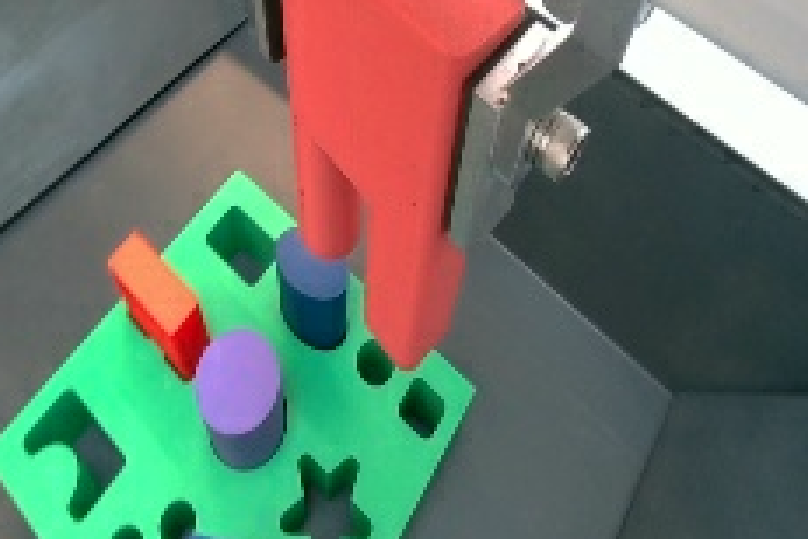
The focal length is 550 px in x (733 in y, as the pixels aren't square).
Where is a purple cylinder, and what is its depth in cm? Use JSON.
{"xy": [236, 397], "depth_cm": 31.7}
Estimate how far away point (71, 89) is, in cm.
50.4
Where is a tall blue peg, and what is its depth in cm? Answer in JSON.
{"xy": [320, 292], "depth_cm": 34.9}
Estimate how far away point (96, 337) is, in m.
0.383
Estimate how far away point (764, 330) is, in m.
0.371
